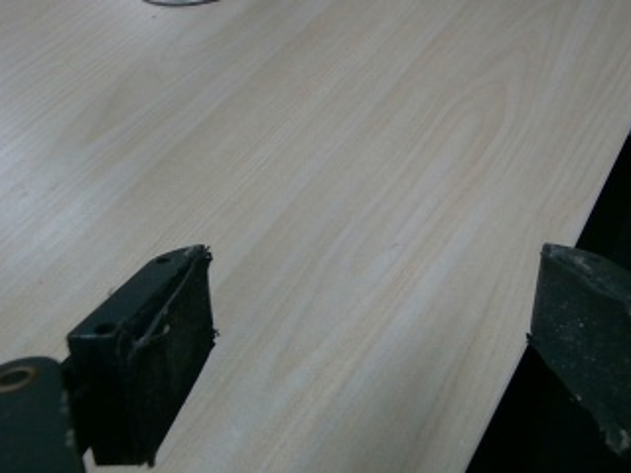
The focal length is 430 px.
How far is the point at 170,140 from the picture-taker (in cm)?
22.9

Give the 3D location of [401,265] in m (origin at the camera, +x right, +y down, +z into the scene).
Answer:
(0.032, 0.011, 0.160)

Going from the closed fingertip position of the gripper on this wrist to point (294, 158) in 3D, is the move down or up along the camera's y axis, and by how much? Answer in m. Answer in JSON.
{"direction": "up", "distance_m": 0.043}

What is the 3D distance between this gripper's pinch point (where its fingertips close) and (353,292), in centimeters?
4.8

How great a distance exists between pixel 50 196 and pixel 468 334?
20.8cm

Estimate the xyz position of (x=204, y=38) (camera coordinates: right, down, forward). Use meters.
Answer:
(-0.074, -0.132, 0.286)

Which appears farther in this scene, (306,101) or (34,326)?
(306,101)

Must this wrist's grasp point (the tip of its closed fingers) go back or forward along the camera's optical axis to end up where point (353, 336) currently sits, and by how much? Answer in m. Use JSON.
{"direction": "forward", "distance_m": 0.036}

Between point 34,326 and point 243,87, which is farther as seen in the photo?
point 243,87

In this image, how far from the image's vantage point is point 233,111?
0.766ft

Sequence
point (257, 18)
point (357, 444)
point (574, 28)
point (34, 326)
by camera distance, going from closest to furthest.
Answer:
point (357, 444)
point (34, 326)
point (574, 28)
point (257, 18)

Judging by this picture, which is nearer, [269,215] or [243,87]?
[269,215]

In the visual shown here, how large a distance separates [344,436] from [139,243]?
12.0cm

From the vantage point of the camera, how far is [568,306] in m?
0.08

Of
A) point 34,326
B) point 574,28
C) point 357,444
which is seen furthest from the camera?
point 574,28

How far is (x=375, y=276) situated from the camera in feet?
0.52

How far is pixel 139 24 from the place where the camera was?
315 mm

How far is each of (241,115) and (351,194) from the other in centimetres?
8.6

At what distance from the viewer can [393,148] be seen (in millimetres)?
196

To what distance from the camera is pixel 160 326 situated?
75mm

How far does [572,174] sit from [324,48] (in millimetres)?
157

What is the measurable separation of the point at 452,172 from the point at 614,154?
66 mm

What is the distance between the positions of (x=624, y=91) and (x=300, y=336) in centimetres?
18.5

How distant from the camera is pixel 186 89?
0.25 m

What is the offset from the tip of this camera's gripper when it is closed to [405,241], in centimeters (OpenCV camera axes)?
(1.9, -0.5, 5.4)

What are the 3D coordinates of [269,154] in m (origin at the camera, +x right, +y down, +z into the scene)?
(-0.022, -0.040, 0.208)

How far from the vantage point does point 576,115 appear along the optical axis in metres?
0.19
